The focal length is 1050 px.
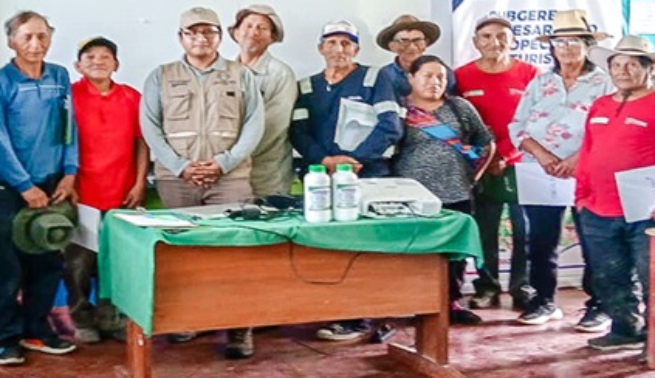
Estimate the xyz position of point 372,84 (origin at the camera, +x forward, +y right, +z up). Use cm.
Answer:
(497, 21, 49)

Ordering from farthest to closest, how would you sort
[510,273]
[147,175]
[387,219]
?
[510,273] > [147,175] > [387,219]

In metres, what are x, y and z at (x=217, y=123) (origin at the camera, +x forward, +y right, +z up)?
(4.67, -0.49, 0.29)

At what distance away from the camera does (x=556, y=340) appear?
514 cm

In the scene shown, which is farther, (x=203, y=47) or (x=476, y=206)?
(x=476, y=206)

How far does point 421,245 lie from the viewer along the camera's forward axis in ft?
13.9

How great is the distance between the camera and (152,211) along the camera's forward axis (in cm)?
427

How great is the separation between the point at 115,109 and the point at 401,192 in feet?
4.48

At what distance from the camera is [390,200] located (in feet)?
14.1

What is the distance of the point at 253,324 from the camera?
409 cm

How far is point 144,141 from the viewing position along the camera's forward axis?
187 inches

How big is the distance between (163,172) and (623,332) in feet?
7.24

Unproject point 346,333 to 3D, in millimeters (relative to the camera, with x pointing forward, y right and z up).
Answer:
(5052, 81, -683)

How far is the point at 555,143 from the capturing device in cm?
529

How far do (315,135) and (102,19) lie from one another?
1.32 m

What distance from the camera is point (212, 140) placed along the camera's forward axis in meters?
4.68

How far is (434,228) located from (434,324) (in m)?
0.48

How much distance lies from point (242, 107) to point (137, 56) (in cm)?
99

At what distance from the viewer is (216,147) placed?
185 inches

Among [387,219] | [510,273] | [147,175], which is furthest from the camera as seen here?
[510,273]

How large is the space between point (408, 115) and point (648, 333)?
1418mm

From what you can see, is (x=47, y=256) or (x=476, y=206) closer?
(x=47, y=256)
